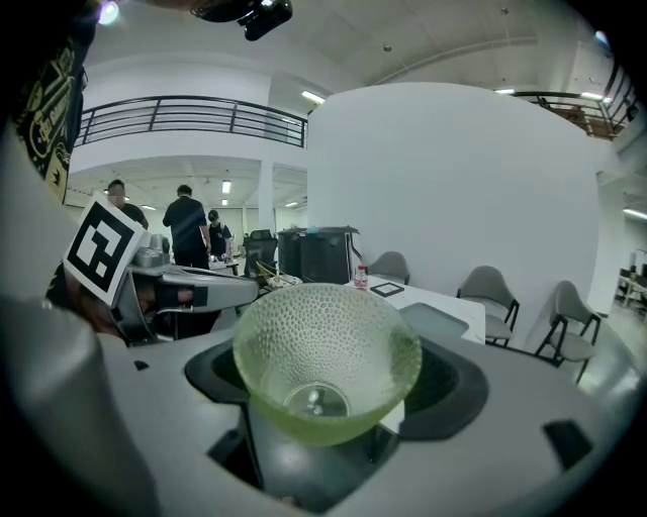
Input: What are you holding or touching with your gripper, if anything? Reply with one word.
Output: Glass
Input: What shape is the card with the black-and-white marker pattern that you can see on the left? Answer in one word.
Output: Square
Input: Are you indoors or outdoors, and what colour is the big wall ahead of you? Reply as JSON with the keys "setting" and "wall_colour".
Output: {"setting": "indoors", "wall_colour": "white"}
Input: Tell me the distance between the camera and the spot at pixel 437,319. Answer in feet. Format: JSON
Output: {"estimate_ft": 1.6}
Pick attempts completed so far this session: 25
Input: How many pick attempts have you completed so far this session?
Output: I have completed 25 pick attempts so far this session.
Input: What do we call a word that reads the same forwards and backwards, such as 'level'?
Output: A word that reads the same forwards and backwards is called a palindrome.
